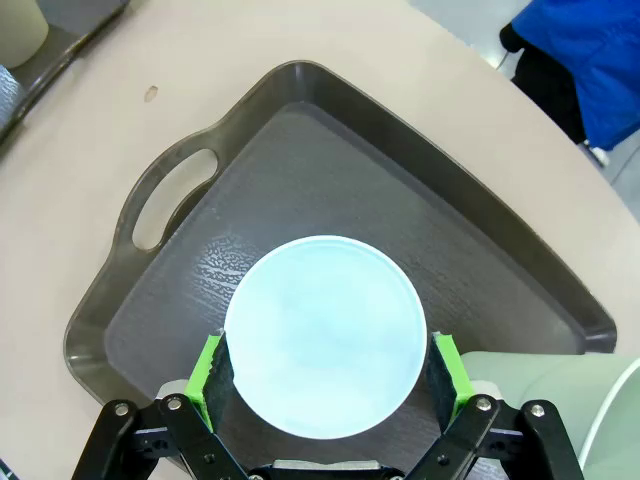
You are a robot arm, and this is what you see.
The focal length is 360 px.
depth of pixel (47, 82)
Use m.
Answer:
0.242 meters
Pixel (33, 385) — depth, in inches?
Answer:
8.3 inches
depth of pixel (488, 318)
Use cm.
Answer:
26.2 centimeters
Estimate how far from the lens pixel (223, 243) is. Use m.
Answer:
0.244 meters
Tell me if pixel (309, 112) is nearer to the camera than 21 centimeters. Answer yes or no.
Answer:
no
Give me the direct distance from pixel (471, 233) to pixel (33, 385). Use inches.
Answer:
14.9 inches
